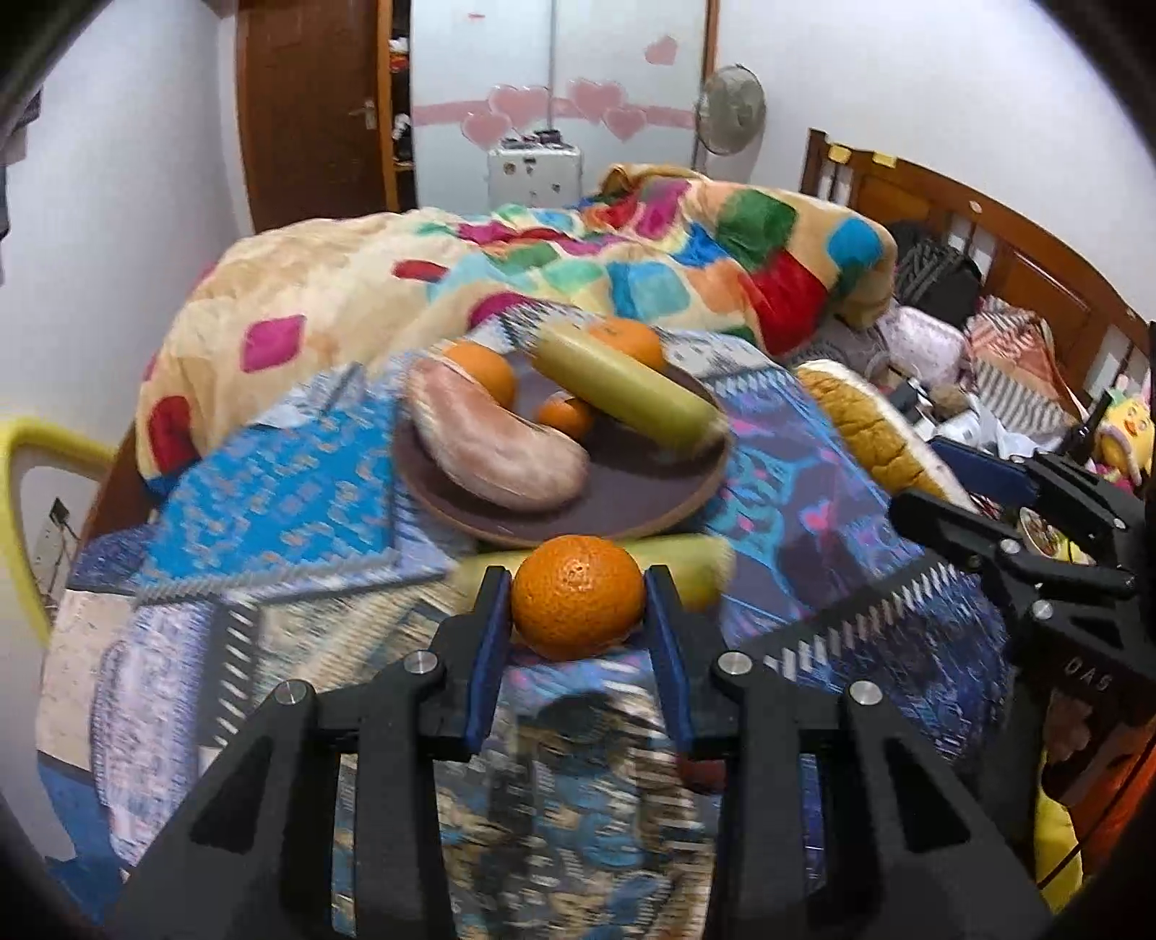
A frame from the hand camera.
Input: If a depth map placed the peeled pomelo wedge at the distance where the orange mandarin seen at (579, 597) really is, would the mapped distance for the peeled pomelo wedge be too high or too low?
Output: Too low
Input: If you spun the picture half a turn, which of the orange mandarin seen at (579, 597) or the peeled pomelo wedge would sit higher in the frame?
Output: The orange mandarin
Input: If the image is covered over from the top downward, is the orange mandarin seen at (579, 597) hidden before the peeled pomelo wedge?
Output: No
